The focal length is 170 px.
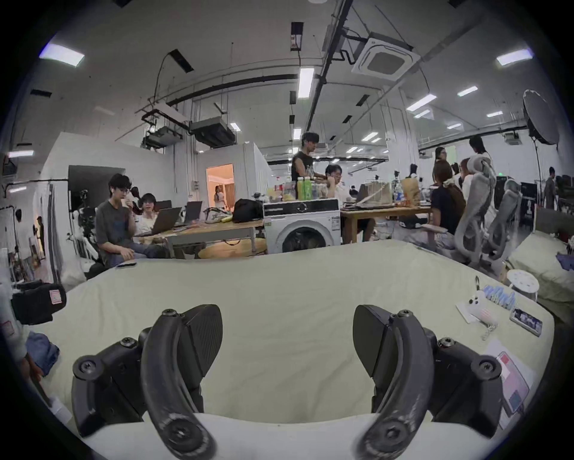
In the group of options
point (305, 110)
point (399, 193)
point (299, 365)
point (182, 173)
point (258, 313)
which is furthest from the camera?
point (305, 110)

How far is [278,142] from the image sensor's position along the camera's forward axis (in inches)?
305.91

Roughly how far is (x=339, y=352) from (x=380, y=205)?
1254 mm

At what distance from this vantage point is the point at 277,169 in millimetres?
8187

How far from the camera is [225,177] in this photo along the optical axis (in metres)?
6.372

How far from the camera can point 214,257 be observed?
141.1 cm

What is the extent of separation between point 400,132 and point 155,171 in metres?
8.724

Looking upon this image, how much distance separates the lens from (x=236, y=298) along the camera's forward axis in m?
0.513

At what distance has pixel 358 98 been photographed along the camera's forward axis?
5473mm

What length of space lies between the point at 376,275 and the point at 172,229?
57.09 inches

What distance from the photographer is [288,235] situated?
1296 millimetres

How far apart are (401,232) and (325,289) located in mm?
3751

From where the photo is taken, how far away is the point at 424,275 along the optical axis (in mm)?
478

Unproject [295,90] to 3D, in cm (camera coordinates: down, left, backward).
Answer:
(-539.0, -33.1, -511.6)

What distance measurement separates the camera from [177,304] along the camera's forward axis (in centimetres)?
46.1

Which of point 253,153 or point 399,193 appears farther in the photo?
point 253,153

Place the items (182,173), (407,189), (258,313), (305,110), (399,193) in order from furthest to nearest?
1. (305,110)
2. (182,173)
3. (399,193)
4. (407,189)
5. (258,313)

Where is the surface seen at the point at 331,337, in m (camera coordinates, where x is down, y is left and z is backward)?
(0.234, -0.097, -0.317)

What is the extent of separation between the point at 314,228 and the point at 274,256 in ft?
1.531

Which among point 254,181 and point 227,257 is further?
point 254,181

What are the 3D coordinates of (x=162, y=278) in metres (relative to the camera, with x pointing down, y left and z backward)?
(0.233, 0.609, -0.667)

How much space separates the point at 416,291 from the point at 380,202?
1018 mm

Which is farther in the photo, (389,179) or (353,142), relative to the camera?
(353,142)
